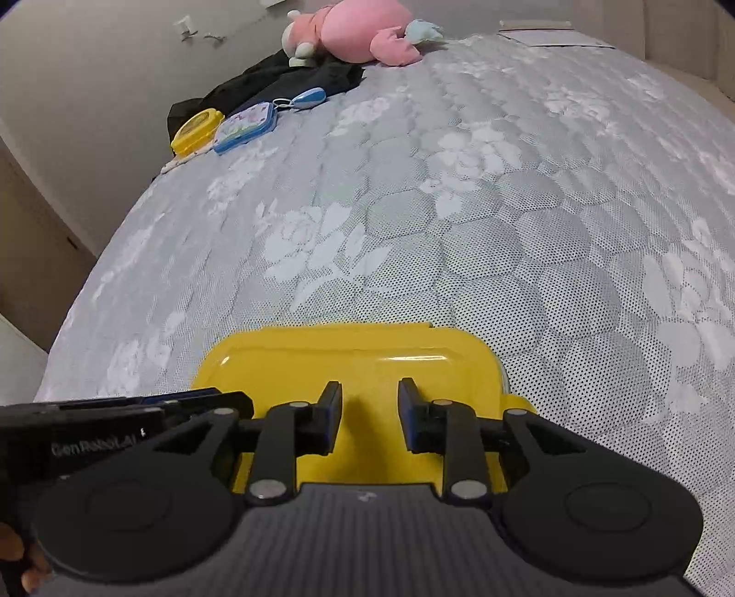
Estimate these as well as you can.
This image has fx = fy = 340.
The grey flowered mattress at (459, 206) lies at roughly 32.2 centimeters from the camera.
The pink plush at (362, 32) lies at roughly 67.0 centimeters from the camera.
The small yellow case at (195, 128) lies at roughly 69.9 centimeters from the camera.
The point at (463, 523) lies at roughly 4.8 centimeters from the camera.
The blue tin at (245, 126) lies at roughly 62.0 centimeters from the camera.
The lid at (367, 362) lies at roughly 16.0 centimeters from the camera.
